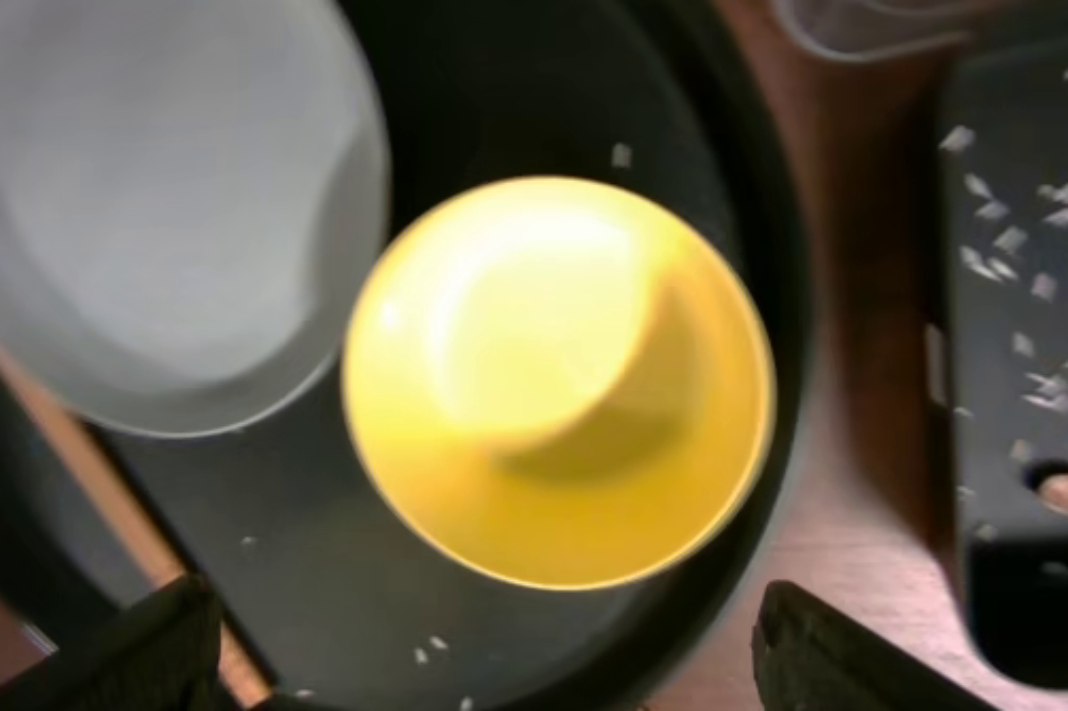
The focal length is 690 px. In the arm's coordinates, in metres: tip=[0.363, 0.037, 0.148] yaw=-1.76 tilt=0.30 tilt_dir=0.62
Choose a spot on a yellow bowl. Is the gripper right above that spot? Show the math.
Yellow bowl: at (557, 361)
Spot straight below the gripper: (581, 371)
Offset right in the picture ≈ -0.009 m
Offset up in the picture ≈ 0.002 m
Picture right, in the arm's axes = (cos(yaw), sin(yaw)) = (cos(-1.76), sin(-1.76)) = (-0.188, -0.982)
Picture up, in the arm's axes = (-sin(yaw), cos(yaw)) = (0.982, -0.188)
Move = offset right × picture right + offset up × picture up = -0.009 × (-0.188, -0.982) + 0.002 × (0.982, -0.188) = (0.004, 0.008) m
New position = tip + move = (0.363, 0.037) + (0.004, 0.008) = (0.367, 0.045) m
Distance to move = √(0.004² + 0.008²) = 0.009 m
Lined up (within 0.02 m)? 0.009 < 0.02, so yes
